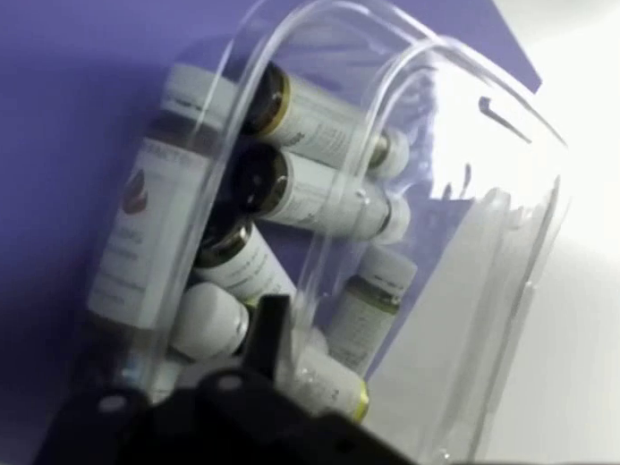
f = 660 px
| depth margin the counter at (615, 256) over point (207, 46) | 193 mm |
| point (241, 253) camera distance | 218 mm |
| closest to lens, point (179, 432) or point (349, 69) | point (179, 432) |
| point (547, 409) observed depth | 412 mm |
